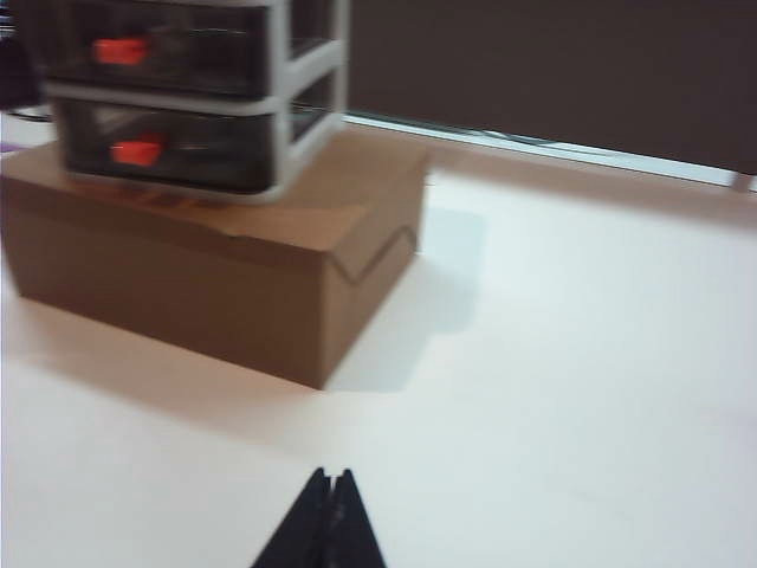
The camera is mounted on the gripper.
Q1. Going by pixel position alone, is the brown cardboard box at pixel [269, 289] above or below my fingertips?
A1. Above.

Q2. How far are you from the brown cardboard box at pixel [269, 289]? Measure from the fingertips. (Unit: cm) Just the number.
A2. 19.7

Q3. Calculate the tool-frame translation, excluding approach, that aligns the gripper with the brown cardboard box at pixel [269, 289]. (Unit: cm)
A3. left by 5.6, then down by 6.9

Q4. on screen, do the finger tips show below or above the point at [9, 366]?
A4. Below.

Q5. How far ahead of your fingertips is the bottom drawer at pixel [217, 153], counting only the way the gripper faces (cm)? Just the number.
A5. 21.3

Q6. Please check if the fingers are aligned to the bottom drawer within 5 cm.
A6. No.

